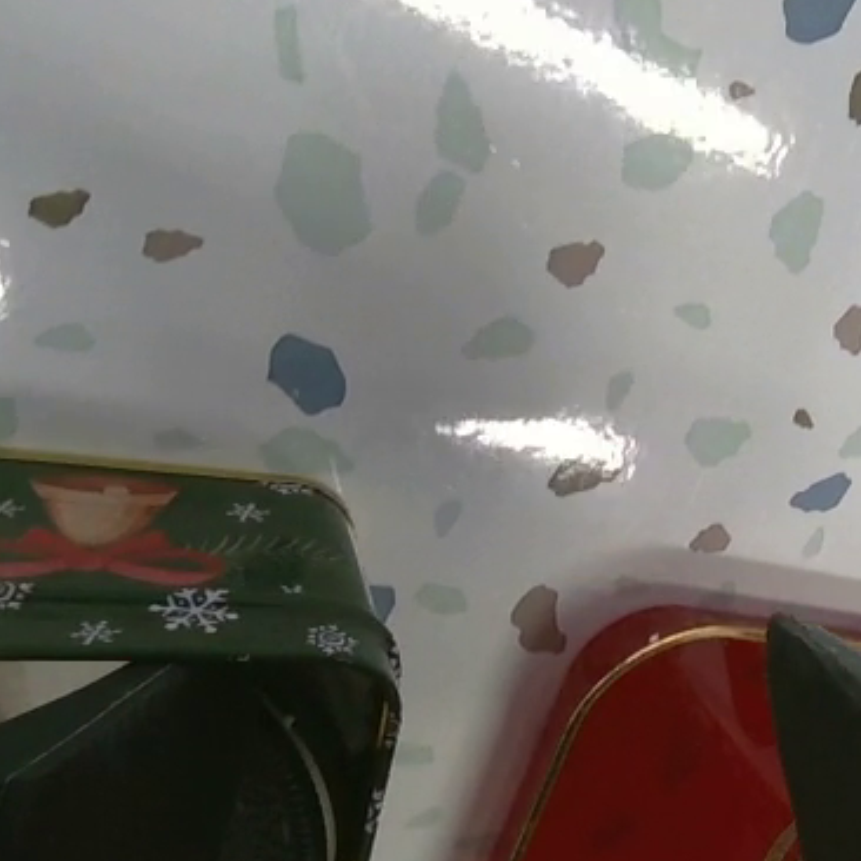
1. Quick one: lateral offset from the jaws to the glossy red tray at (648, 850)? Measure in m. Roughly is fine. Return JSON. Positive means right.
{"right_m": 0.03}
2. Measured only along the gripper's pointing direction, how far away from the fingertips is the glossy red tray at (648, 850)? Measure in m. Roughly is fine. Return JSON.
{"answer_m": 0.01}
